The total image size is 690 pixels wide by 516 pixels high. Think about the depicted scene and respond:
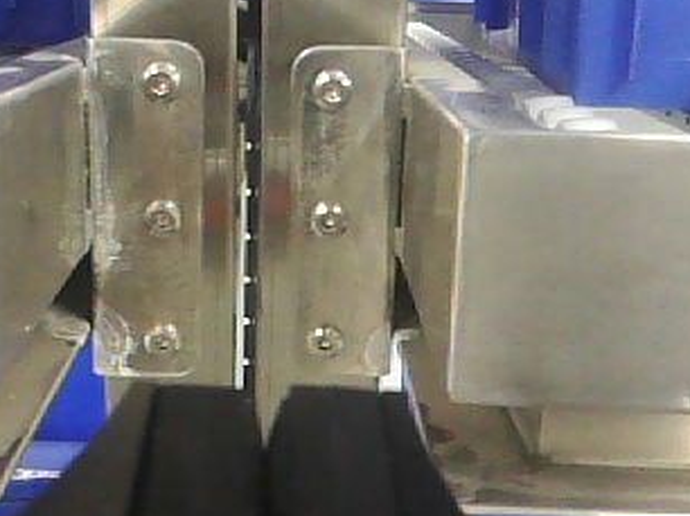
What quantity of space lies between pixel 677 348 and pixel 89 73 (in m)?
0.201

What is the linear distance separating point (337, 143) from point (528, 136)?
12.8cm

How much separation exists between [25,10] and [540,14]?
12.42 inches

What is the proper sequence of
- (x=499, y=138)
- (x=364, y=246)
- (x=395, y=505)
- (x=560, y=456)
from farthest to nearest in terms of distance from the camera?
1. (x=364, y=246)
2. (x=560, y=456)
3. (x=499, y=138)
4. (x=395, y=505)

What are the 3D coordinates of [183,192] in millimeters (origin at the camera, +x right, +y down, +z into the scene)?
(-56, -23, 381)

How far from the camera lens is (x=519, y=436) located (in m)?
0.318

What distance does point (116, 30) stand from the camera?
364mm

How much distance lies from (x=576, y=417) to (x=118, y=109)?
17.7 centimetres

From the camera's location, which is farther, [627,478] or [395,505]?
[627,478]

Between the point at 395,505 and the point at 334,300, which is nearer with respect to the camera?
the point at 395,505

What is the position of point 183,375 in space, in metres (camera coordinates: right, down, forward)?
(-0.060, 0.044, 0.411)

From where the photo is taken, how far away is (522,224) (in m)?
0.262

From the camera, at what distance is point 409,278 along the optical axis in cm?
35.1

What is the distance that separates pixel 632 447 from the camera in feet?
1.010

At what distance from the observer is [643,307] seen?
268mm

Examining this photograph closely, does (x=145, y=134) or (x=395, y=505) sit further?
(x=145, y=134)

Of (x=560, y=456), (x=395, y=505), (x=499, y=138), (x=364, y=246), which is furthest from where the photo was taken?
(x=364, y=246)

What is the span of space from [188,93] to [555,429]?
16.1 cm

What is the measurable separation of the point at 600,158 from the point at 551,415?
8.0 centimetres

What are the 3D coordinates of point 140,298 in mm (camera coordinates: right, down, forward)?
(-73, 15, 392)

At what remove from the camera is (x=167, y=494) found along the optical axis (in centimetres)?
9.4

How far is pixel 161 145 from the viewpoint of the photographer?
1.226 feet

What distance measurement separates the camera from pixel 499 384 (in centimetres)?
26.9
